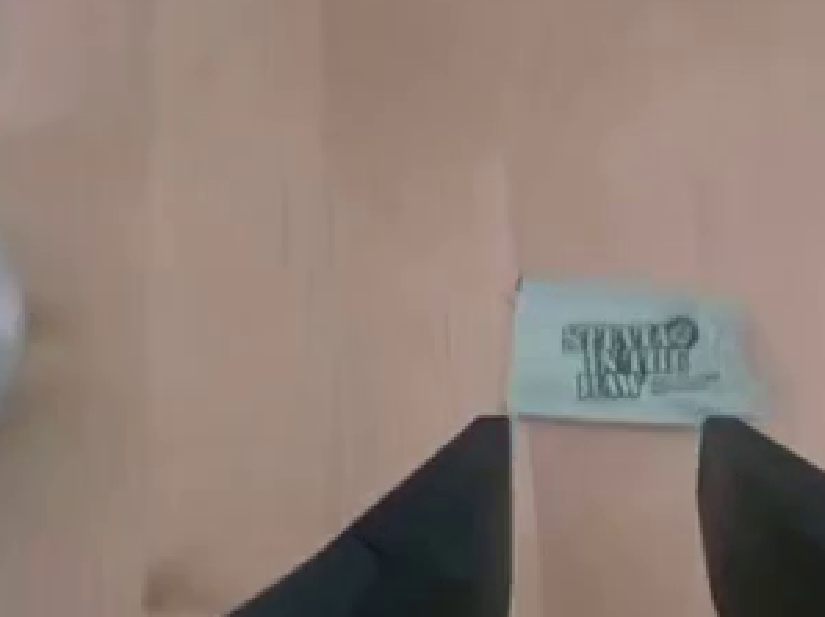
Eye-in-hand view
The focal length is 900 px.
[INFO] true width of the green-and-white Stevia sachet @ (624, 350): 34 millimetres
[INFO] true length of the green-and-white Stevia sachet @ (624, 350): 56 millimetres
